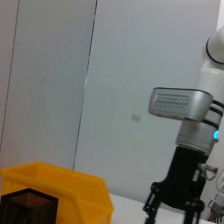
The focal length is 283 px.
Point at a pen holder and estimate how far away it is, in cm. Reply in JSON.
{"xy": [26, 207], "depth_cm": 45.2}
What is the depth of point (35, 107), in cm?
74.2
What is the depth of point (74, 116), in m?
0.963
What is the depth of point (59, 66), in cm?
82.4
